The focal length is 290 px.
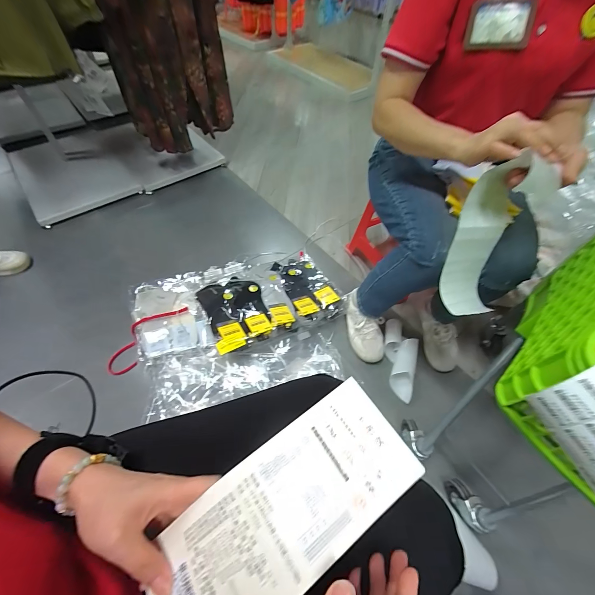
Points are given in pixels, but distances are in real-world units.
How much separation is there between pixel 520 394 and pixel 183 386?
68.3cm

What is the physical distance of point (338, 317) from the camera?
89.8 cm

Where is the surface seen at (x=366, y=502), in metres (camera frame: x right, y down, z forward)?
(0.052, 0.154, 0.217)

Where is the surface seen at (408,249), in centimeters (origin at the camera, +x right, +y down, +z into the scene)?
(22.7, -9.8, 59.3)

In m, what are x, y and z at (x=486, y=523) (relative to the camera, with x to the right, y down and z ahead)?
(0.372, 0.444, 0.568)

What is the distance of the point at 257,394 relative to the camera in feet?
1.283

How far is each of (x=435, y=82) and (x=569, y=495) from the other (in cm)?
92.8

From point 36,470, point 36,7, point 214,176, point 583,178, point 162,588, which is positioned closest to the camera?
point 162,588

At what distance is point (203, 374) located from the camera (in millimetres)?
733

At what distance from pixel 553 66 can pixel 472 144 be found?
1.009 feet

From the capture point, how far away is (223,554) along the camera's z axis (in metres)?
0.205

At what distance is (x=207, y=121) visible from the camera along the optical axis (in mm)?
1226

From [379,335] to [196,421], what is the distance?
0.607 meters

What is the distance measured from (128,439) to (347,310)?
672 millimetres

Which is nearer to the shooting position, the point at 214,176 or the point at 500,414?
the point at 500,414

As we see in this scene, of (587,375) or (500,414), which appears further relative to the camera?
(500,414)

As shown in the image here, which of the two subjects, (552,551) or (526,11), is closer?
(526,11)

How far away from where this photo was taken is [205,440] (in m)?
0.375

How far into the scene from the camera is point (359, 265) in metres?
1.071

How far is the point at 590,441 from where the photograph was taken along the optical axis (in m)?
0.255

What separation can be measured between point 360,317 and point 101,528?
2.375 ft

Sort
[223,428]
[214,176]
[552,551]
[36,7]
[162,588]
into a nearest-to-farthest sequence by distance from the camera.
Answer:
[162,588], [223,428], [552,551], [36,7], [214,176]

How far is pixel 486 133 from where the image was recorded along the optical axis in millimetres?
445
